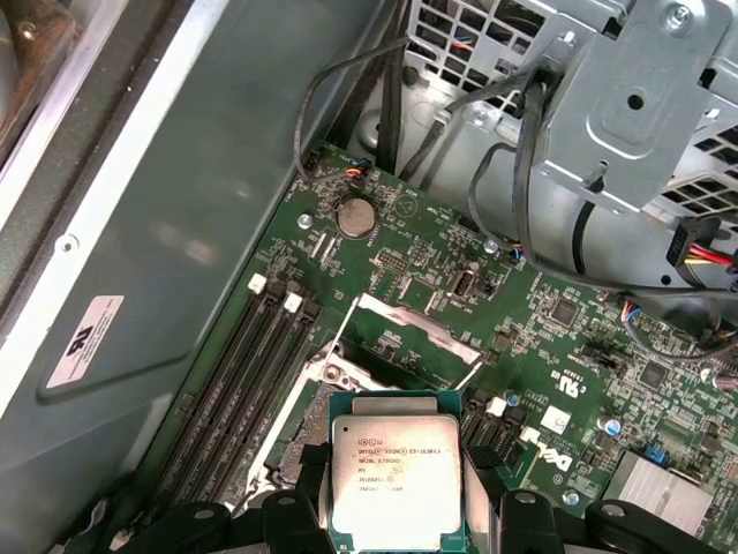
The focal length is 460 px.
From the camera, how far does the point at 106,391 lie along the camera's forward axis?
0.17 m

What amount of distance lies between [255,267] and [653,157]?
0.19 metres

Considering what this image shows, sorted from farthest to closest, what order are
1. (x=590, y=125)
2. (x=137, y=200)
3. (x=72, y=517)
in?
(x=72, y=517) → (x=590, y=125) → (x=137, y=200)

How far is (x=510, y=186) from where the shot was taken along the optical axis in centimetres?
26.0

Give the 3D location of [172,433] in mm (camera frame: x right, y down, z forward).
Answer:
(-106, 81, 243)

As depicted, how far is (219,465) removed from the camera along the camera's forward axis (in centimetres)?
24.2

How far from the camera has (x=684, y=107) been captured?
0.16 m

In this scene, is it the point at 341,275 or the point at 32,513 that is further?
the point at 341,275

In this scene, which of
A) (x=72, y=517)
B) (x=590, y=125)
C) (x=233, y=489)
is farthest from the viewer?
(x=233, y=489)

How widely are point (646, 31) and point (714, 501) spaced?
23.6 centimetres

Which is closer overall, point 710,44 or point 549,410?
point 710,44

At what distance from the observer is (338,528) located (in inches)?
5.71

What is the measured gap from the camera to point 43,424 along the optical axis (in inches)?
5.35

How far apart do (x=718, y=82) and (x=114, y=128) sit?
7.87 inches

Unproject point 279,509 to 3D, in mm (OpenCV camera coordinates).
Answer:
(-20, 51, 103)

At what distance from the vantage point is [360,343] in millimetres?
244

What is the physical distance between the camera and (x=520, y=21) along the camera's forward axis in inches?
7.18

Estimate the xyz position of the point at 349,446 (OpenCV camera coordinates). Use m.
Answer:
(-0.006, 0.053, 0.149)

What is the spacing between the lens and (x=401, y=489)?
14.6cm

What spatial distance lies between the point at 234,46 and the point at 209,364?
0.17 meters

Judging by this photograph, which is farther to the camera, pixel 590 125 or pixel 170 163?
pixel 590 125

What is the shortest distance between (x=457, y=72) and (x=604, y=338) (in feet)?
0.53

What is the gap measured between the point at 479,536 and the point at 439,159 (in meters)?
0.20
